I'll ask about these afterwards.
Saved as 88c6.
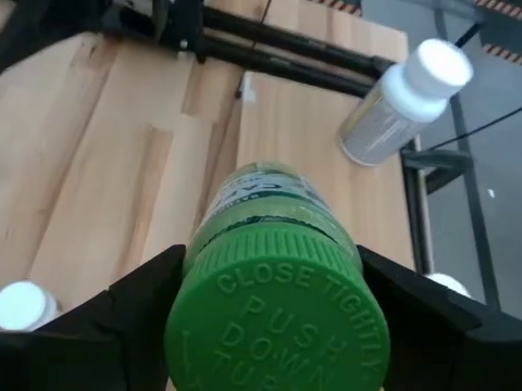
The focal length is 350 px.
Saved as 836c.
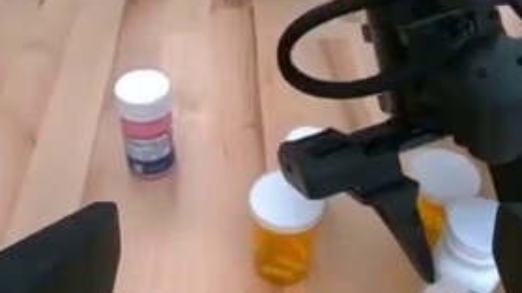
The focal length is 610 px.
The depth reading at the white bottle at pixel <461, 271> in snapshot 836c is 0.339m.
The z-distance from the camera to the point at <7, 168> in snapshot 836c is 0.471m.
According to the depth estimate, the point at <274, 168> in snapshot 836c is 0.479m from the camera.
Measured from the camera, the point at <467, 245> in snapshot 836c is 0.329m away.
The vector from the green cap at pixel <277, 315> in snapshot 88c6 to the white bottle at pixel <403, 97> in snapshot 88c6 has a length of 0.315m.
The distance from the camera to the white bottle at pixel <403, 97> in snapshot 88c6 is 0.331m.
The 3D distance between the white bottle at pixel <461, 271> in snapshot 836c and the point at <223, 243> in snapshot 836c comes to 0.162m.
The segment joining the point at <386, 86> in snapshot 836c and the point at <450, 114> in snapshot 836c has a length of 0.035m.
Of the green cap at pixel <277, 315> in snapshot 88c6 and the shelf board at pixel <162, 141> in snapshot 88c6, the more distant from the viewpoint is the shelf board.
